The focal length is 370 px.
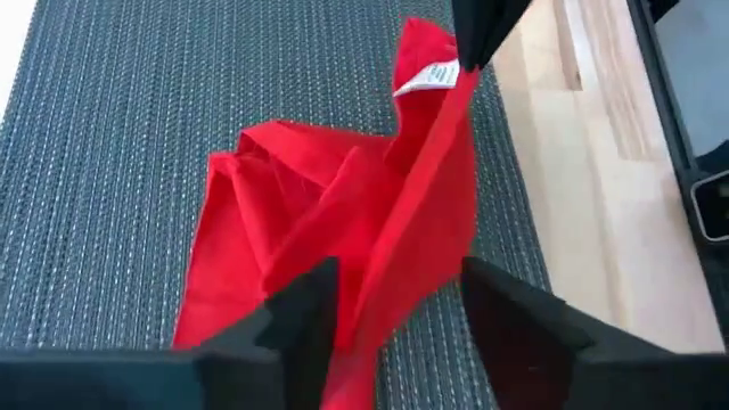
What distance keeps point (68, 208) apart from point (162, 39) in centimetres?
14.3

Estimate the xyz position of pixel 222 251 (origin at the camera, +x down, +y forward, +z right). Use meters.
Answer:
(0.026, 0.221, -0.087)

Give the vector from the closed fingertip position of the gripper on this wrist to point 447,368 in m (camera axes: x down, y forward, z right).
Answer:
(0.075, 0.106, 0.037)

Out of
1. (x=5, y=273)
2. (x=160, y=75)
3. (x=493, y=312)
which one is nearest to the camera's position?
(x=493, y=312)

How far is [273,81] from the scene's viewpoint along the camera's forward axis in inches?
10.80

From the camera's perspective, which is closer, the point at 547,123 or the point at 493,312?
the point at 493,312

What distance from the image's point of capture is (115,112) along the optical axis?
25.5 cm

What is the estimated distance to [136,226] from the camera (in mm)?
229

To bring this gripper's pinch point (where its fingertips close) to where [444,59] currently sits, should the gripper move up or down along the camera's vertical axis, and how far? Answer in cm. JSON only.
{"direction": "up", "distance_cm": 10.8}

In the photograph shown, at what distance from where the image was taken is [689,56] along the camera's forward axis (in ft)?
1.042

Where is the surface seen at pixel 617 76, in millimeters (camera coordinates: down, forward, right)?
(-110, 304, 208)

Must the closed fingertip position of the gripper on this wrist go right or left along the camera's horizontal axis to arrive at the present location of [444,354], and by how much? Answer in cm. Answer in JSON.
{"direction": "right", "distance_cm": 3.6}

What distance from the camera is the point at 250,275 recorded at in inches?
8.49

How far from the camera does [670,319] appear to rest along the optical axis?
0.779 ft

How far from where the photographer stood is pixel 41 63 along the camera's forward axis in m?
0.264

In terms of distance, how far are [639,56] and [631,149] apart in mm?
97

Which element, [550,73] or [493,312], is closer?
[493,312]

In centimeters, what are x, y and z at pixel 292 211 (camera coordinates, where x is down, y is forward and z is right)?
(0.2, 21.3, -4.4)

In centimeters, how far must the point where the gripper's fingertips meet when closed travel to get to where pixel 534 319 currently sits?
4.6

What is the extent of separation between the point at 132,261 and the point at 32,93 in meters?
0.149

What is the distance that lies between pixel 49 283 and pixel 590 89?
40.3 cm

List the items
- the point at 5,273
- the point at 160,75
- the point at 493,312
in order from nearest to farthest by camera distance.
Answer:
the point at 493,312 → the point at 5,273 → the point at 160,75

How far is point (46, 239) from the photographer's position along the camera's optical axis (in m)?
0.223

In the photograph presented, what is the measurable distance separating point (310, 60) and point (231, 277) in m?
0.172

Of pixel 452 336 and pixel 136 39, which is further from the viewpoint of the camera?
pixel 136 39

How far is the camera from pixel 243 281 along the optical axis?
21.5 cm

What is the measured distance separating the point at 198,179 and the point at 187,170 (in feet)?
0.035
